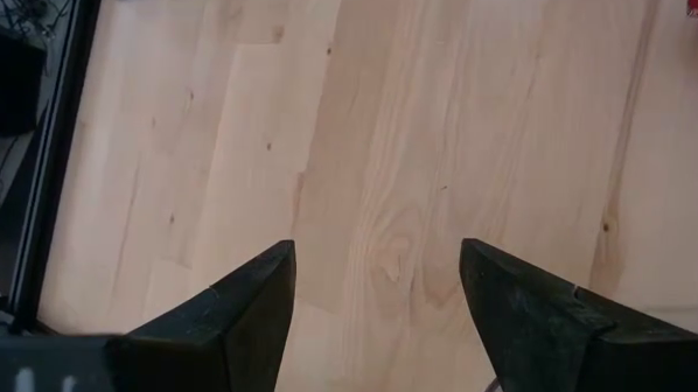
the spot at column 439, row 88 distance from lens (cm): 24.3
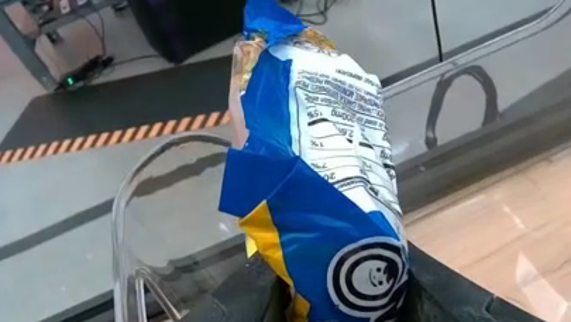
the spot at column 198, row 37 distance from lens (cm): 215.9
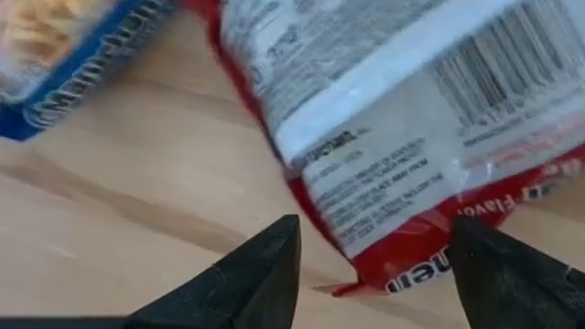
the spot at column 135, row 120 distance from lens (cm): 17.0
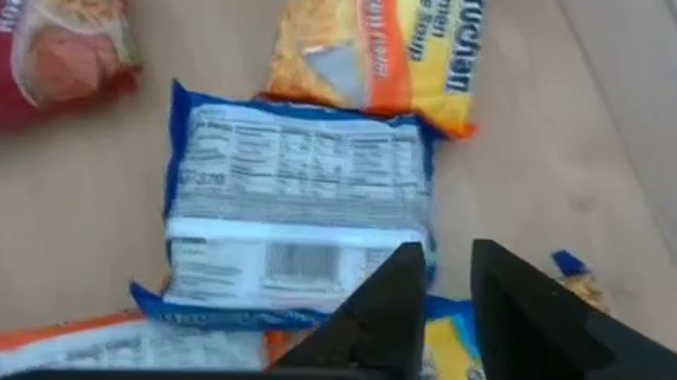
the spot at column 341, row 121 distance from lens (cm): 24.6
